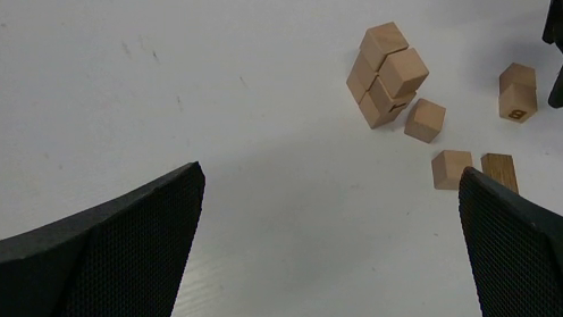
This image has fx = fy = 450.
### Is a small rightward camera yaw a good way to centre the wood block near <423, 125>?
Yes

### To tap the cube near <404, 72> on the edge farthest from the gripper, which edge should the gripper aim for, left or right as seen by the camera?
Right

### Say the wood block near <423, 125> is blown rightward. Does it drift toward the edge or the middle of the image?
The edge

